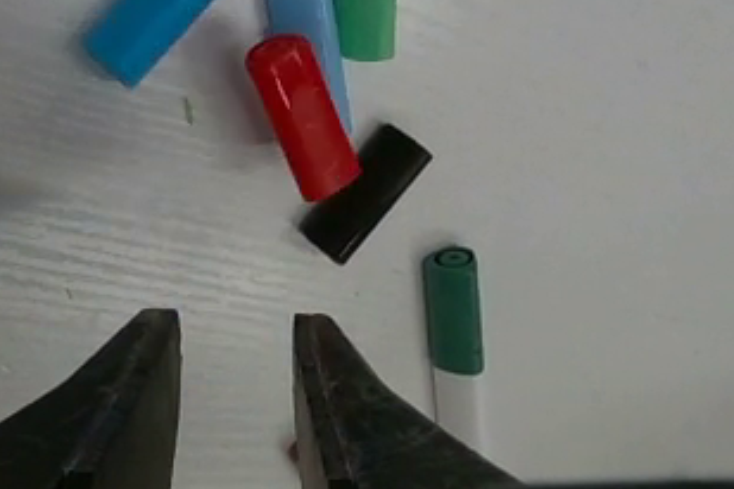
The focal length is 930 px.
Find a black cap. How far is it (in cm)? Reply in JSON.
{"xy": [393, 155], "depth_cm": 19.4}
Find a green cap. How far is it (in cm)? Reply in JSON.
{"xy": [450, 274], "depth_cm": 21.4}
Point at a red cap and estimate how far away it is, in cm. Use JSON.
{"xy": [281, 65], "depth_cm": 16.9}
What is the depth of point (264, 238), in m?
0.194
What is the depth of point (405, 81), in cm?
19.6
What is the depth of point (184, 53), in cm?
17.1
